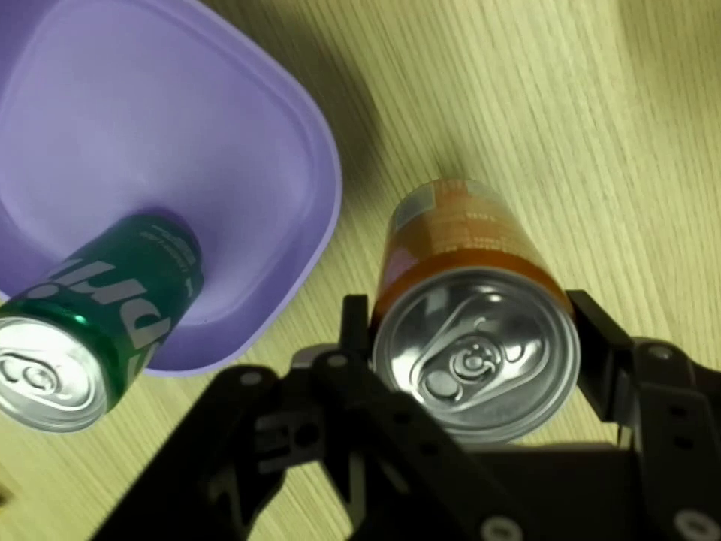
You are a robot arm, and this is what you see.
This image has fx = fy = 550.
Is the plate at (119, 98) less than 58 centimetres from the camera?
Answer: Yes
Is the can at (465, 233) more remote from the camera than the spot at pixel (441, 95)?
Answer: No
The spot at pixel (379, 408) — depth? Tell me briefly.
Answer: Relative to the camera, the spot at pixel (379, 408) sits at a depth of 10.0 centimetres.
